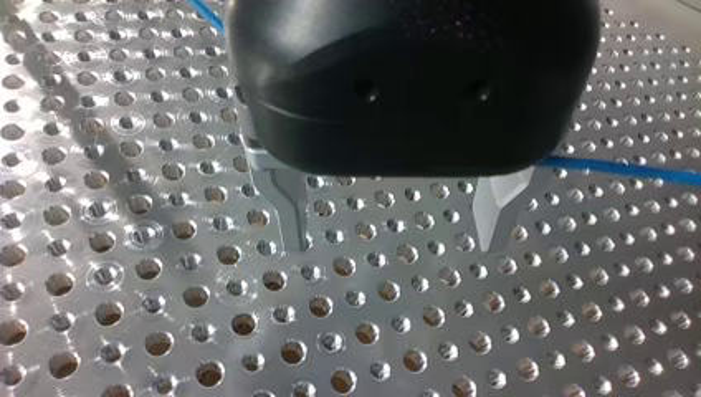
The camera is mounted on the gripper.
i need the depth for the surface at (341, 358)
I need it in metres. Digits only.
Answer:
0.181
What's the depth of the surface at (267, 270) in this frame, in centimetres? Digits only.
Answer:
19.3
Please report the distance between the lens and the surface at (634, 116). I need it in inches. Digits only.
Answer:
11.8
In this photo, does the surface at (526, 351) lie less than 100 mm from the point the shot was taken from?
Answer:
No.
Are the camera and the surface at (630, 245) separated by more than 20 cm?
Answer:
Yes.
